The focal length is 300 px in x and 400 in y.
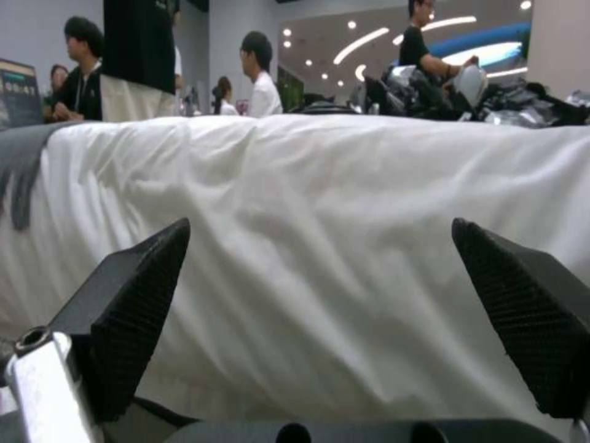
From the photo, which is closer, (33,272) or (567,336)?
(567,336)

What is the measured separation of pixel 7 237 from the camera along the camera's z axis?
0.478m

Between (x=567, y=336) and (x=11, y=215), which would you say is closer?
(x=567, y=336)

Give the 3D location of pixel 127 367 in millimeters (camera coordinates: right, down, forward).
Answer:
(-48, 30, 82)

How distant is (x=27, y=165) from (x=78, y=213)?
0.538ft

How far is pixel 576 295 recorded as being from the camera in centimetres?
7.6

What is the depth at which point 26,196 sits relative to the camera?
45.6 cm

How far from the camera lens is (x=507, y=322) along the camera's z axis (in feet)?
0.300

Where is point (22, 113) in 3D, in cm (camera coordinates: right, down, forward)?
(-153.9, -45.2, 163.1)

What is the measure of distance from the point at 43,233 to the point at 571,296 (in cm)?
56.7

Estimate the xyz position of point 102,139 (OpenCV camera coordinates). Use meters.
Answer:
(-0.266, -0.084, 0.400)

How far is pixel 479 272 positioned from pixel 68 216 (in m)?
0.480

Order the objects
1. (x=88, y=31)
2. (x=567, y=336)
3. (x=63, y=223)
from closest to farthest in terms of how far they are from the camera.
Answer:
(x=567, y=336) → (x=63, y=223) → (x=88, y=31)

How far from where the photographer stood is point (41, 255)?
0.437 meters

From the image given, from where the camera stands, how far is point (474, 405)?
0.225 m

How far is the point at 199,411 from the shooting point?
329 mm

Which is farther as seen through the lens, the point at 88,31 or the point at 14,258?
the point at 88,31

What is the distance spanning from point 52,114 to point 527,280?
96.50 inches

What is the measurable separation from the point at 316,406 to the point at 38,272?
0.453 metres

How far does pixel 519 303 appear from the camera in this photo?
3.38 inches

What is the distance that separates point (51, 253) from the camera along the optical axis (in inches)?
16.59

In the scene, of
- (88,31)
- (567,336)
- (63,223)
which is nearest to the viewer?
(567,336)
